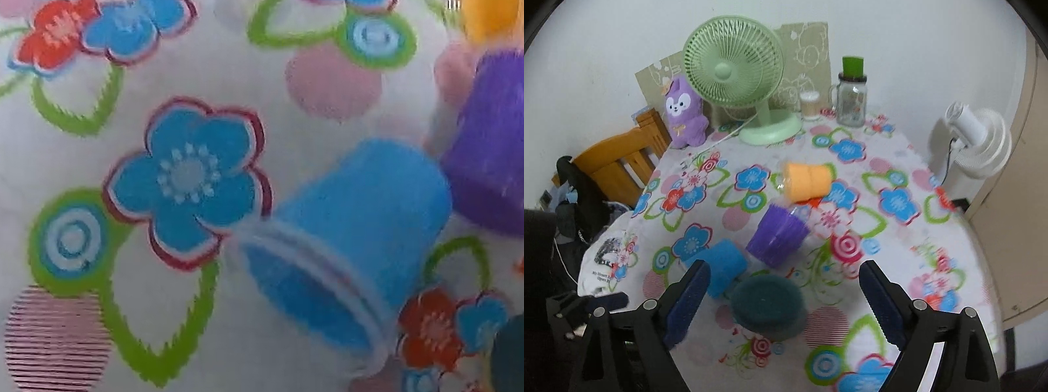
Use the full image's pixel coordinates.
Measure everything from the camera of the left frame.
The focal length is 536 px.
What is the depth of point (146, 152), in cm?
26.1
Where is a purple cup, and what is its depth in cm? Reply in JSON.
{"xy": [517, 144], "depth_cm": 22.2}
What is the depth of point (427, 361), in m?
0.243
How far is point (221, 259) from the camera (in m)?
0.247
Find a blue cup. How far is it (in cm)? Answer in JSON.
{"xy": [346, 254], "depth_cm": 18.2}
